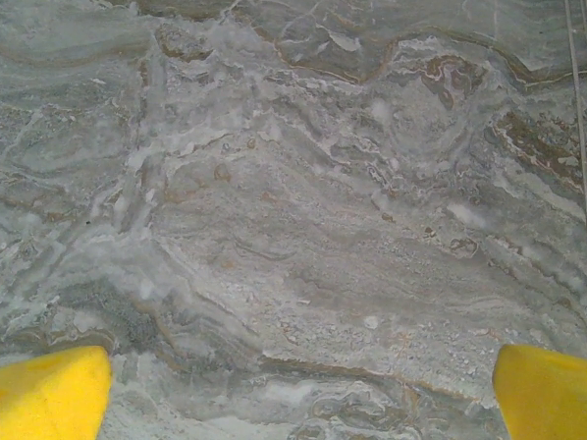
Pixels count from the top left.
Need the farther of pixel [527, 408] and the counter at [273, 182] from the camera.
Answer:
counter at [273, 182]
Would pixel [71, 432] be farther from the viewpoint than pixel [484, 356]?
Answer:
no
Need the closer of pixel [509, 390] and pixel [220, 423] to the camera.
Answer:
pixel [509, 390]
